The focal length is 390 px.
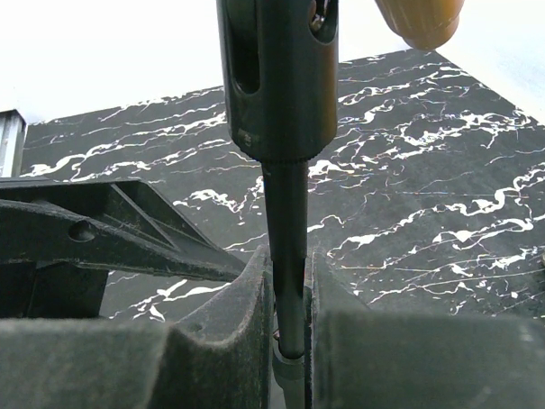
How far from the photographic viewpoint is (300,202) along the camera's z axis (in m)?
0.107

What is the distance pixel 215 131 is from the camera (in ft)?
1.852

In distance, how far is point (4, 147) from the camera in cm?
56.7

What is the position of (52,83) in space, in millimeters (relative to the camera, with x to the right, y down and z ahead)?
(-311, -173, 590)

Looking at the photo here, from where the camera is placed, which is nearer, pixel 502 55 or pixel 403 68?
pixel 502 55

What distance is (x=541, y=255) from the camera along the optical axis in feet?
1.236

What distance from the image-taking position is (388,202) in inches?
17.53

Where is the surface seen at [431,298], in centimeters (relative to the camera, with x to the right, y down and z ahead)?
(14.9, 8.9, 35.3)

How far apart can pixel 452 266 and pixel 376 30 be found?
50.9 cm

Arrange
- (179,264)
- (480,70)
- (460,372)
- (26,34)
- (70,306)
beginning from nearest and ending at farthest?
(460,372), (179,264), (70,306), (26,34), (480,70)

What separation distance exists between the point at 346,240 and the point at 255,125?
1.100ft

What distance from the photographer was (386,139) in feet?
1.746

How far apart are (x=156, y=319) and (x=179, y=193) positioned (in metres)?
0.166

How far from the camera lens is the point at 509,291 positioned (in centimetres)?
35.1

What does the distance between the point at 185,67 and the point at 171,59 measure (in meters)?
0.023

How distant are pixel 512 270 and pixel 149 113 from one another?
0.526m

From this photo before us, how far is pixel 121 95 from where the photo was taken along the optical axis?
62.8 centimetres

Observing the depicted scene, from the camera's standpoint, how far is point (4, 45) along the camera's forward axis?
1.787 ft

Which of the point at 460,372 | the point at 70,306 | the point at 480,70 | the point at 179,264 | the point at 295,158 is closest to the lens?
the point at 460,372

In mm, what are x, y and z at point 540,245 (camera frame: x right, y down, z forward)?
(285, 44, 387)

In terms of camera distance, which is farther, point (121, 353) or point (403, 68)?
point (403, 68)

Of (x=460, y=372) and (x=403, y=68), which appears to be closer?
(x=460, y=372)

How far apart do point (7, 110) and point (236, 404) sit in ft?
2.322
